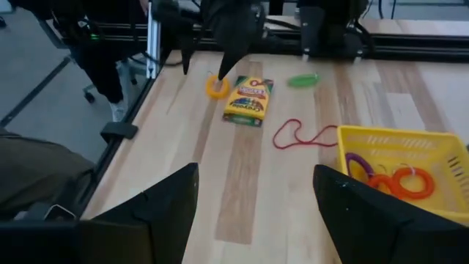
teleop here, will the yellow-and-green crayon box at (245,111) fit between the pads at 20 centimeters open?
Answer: yes
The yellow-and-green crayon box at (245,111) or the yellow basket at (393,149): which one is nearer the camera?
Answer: the yellow basket
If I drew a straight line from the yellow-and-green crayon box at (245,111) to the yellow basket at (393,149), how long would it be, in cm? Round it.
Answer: 23 centimeters
